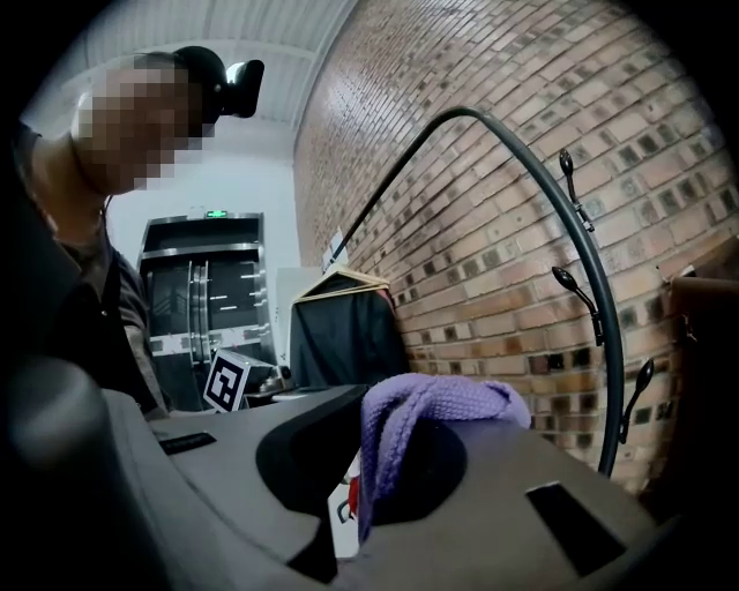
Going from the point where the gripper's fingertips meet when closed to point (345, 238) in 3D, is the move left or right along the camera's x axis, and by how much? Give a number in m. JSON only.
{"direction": "left", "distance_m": 0.096}

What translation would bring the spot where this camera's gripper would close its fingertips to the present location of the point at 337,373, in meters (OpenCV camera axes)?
(-0.126, 0.269, 0.569)

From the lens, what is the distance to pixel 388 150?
710 millimetres

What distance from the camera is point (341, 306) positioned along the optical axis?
0.767m

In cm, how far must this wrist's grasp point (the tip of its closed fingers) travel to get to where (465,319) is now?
51.4

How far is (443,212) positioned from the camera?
53.8 centimetres

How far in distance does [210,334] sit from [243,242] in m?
1.344

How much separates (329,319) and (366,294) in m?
0.200

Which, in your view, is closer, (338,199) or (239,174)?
(338,199)

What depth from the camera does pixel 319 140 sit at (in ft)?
5.006

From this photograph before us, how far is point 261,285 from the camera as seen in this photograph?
2139 mm

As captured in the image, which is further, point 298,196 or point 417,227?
point 298,196

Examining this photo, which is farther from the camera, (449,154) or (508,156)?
(449,154)

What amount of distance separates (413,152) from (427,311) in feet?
1.701

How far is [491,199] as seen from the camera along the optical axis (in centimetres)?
39.9

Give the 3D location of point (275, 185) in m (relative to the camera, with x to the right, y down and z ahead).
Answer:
(-1.672, -1.941, 2.572)

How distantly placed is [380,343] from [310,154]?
96.79 inches

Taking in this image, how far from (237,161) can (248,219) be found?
1.653 metres

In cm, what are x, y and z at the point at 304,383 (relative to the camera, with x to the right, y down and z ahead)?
(-26.6, 36.0, 63.9)

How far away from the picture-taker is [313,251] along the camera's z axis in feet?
5.983

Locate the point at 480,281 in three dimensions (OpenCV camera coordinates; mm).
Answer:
(325, -41, 462)

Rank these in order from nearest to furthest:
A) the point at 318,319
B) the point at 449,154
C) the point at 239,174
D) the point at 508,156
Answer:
the point at 508,156 → the point at 449,154 → the point at 318,319 → the point at 239,174

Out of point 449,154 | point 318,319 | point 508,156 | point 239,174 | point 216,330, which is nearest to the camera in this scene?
point 508,156

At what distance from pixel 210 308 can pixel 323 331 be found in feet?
7.174

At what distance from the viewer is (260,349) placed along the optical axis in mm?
1977

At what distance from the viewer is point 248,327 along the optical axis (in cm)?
198.7

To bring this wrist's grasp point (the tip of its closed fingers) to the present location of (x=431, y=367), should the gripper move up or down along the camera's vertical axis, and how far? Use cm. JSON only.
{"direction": "down", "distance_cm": 23.7}
